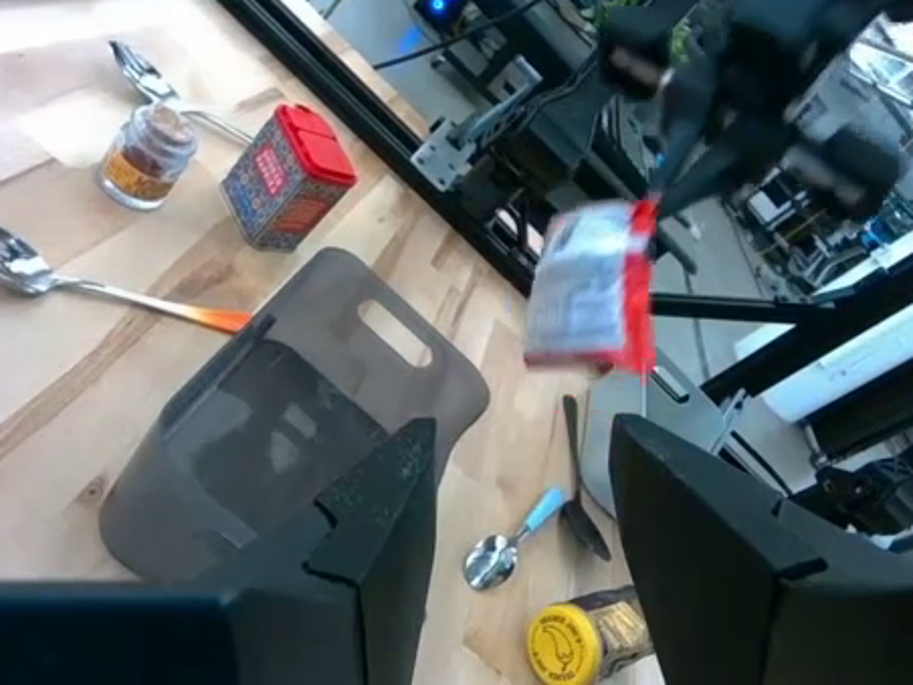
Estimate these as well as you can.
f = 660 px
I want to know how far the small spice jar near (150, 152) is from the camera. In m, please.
It's about 0.384 m away.
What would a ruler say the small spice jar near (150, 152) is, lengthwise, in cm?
It's about 6.6 cm long.
